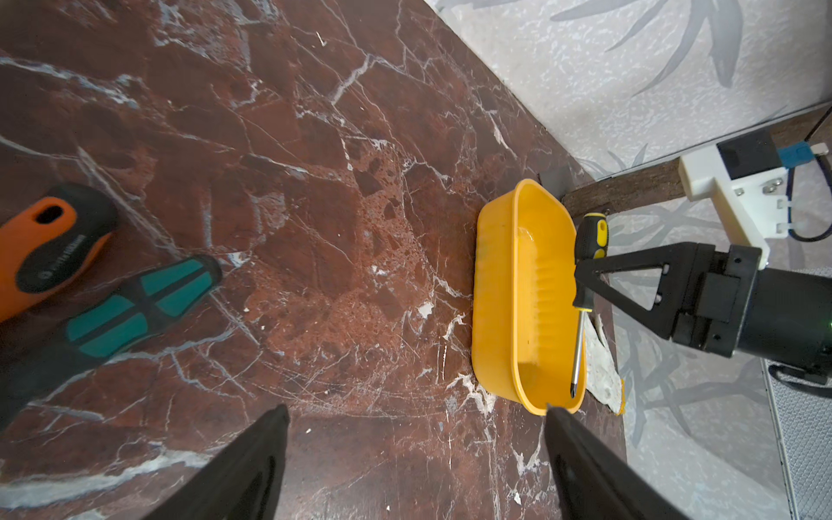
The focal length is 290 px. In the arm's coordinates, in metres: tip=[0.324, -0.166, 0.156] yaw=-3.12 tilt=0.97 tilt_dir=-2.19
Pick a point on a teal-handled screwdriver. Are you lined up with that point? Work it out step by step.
Teal-handled screwdriver: at (157, 295)
Where the gripper would land if lowered straight down: (277, 379)
Offset right in the image ≈ -0.070 m
Offset up in the image ≈ 0.045 m
Image right, in the arm's axes = (cos(yaw), sin(yaw)) = (cos(-3.12), sin(-3.12)) = (-1.000, -0.022)
Image up, in the arm's axes = (-sin(yaw), cos(yaw)) = (0.022, -1.000)
Move = offset right × image right + offset up × image up = -0.070 × (-1.000, -0.022) + 0.045 × (0.022, -1.000) = (0.071, -0.043) m
Target = tip + move = (0.324, -0.166) + (0.071, -0.043) = (0.395, -0.209) m
Length of the move = √(0.071² + (-0.043)²) = 0.083 m
Lined up (within 0.02 m)? 0.083 ≥ 0.02, so no
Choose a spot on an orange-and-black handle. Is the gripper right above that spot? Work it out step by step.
Orange-and-black handle: at (85, 215)
Where the gripper would land if lowered straight down: (277, 379)
Offset right in the image ≈ -0.100 m
Offset up in the image ≈ 0.077 m
Image right, in the arm's axes = (cos(yaw), sin(yaw)) = (cos(-3.12), sin(-3.12)) = (-1.000, -0.022)
Image up, in the arm's axes = (-sin(yaw), cos(yaw)) = (0.022, -1.000)
Move = offset right × image right + offset up × image up = -0.100 × (-1.000, -0.022) + 0.077 × (0.022, -1.000) = (0.102, -0.075) m
Target = tip + move = (0.324, -0.166) + (0.102, -0.075) = (0.426, -0.241) m
Length of the move = √(0.102² + (-0.075)²) = 0.127 m
Lined up (within 0.02 m)? 0.127 ≥ 0.02, so no
